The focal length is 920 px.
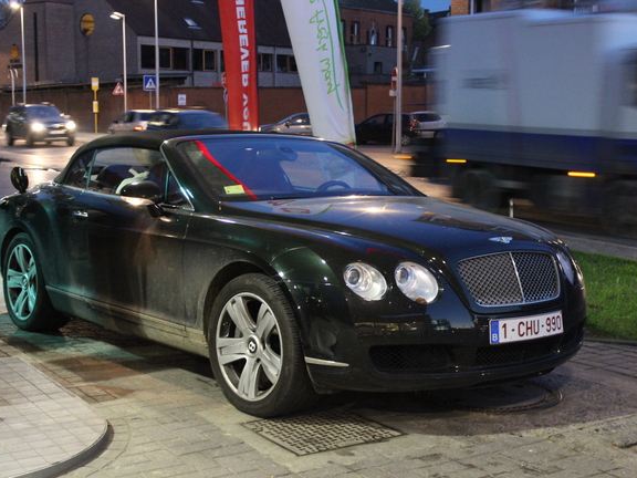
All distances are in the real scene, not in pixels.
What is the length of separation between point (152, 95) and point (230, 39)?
41.3 metres

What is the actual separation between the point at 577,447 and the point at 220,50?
6820cm

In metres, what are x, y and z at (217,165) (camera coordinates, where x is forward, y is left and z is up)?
(5.66, 0.62, 0.45)

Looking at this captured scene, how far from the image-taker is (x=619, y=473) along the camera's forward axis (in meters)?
4.01

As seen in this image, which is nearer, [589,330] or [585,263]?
[589,330]

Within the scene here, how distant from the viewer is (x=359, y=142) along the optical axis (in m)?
47.5

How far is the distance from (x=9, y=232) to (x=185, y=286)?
247 centimetres

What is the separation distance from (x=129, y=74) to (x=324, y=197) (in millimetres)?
61580

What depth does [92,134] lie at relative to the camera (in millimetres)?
57634

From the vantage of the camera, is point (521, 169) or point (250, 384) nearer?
point (250, 384)

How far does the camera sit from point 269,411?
15.5 ft

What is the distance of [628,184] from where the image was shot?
43.9 ft

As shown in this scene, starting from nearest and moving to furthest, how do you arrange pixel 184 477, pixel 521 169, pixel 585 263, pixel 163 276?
pixel 184 477 → pixel 163 276 → pixel 585 263 → pixel 521 169

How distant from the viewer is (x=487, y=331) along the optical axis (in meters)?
4.51

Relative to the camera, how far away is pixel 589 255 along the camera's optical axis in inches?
424

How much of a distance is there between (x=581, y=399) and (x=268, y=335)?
1.83 metres

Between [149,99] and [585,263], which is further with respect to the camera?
[149,99]

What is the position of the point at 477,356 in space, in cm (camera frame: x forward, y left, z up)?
(460, -79, -59)

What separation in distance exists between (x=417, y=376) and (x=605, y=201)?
10124 mm

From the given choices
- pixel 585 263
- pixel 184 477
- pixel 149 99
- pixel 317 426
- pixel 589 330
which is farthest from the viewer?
pixel 149 99

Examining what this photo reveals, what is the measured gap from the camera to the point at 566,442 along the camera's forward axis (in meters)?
4.42

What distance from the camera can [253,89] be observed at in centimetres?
1629

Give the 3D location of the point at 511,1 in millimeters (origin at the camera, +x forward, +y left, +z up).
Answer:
(16242, -3395, 4173)
